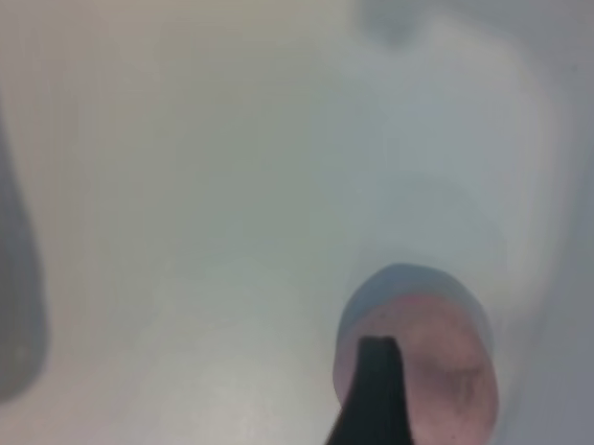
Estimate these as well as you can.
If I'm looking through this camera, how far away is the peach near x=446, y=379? 8.5 inches.
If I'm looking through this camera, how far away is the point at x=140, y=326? 9.7 inches.
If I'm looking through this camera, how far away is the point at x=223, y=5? 9.3 inches.
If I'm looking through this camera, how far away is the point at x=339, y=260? 9.5 inches.
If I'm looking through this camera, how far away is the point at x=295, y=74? 9.3 inches.
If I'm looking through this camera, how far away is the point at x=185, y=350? 9.7 inches.
